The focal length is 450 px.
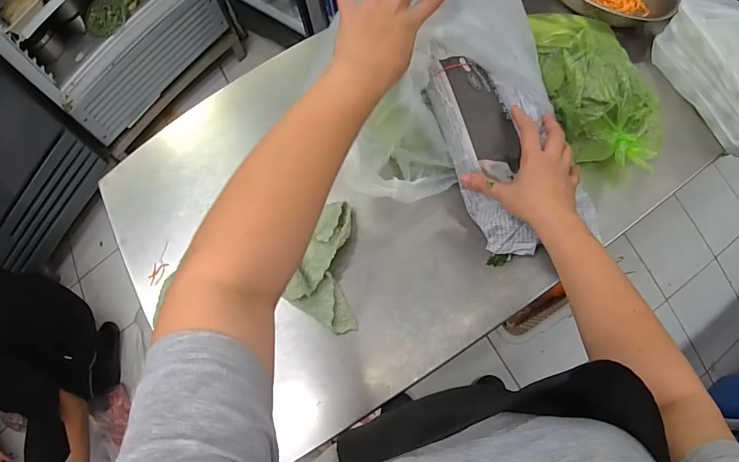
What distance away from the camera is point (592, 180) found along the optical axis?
52.3 cm

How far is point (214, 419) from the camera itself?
183 mm

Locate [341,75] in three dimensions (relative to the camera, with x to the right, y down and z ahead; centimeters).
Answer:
(-2.3, -11.8, 32.1)

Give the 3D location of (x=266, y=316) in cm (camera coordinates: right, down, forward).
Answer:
(-6.4, 5.1, 26.6)

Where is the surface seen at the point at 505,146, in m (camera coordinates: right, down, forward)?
(0.145, -0.095, 0.467)

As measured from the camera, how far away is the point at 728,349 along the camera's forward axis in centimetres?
113.0

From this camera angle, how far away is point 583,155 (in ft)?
1.60

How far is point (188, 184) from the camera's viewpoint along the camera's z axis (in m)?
0.58

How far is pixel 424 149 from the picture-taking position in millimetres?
487

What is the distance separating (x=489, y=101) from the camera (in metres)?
0.47

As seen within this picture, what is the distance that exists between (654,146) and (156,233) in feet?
2.15

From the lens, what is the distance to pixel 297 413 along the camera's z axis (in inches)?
17.42

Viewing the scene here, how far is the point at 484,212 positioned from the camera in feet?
1.59
